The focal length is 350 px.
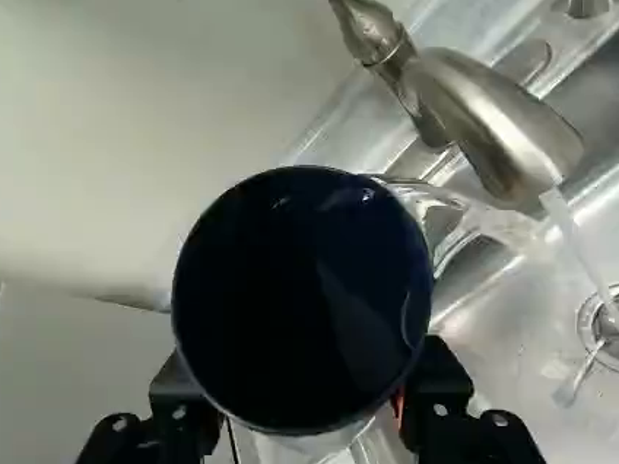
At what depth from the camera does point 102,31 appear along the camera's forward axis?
35.5 centimetres

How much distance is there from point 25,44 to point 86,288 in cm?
35.4

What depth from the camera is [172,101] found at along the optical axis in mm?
419

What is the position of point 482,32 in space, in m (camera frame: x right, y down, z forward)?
(0.216, -0.248, 0.457)

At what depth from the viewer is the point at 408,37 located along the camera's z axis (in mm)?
336

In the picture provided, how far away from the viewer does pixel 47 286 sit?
0.527 meters

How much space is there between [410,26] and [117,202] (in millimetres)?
434

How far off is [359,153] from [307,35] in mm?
168

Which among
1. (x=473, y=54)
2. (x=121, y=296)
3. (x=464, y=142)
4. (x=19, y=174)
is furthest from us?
(x=121, y=296)

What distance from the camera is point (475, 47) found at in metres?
0.465

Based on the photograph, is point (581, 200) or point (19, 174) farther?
point (581, 200)

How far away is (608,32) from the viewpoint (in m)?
0.365

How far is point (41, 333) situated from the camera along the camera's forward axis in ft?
1.322

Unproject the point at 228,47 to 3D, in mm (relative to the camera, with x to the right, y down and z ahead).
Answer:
(-89, -203, 403)

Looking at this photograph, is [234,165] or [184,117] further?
[234,165]

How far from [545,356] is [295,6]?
20.98 inches

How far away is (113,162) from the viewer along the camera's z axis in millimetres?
441

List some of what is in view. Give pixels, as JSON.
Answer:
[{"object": "round dark-blue cup", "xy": [301, 296]}]
